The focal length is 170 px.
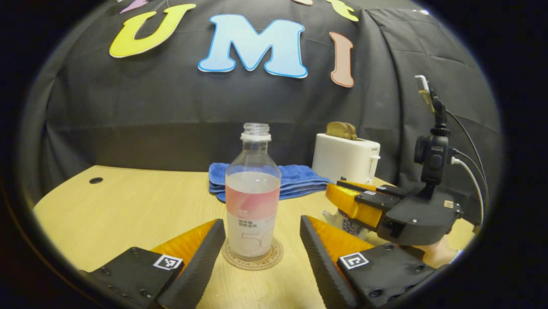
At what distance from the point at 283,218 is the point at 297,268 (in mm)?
143

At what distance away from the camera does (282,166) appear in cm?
55.3

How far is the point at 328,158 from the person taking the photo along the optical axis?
1.655 ft

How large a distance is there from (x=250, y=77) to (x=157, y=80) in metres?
0.321

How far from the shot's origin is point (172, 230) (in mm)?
223

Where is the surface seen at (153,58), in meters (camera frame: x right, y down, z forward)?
(-0.405, -0.380, 0.348)

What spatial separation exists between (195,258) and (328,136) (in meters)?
0.510

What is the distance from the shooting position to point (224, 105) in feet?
1.538

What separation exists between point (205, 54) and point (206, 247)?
1.891 ft

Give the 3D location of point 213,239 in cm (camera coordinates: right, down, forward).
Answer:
(-4.6, 7.8, 10.7)

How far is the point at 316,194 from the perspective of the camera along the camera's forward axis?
443mm

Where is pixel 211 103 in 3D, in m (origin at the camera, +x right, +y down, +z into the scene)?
(-0.191, -0.181, 0.456)

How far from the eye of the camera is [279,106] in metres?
0.518

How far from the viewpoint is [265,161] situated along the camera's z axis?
0.158 metres

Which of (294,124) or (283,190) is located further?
(294,124)

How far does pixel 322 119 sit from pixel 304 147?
0.138 m

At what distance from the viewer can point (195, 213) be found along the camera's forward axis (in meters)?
0.291

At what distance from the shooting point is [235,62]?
0.440 meters

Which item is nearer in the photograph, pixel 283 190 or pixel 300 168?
pixel 283 190

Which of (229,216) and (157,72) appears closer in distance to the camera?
(229,216)

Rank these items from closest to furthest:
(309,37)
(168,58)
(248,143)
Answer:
(248,143)
(168,58)
(309,37)

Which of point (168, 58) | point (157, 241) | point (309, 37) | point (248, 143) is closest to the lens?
point (248, 143)

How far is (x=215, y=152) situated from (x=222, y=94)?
0.700 feet
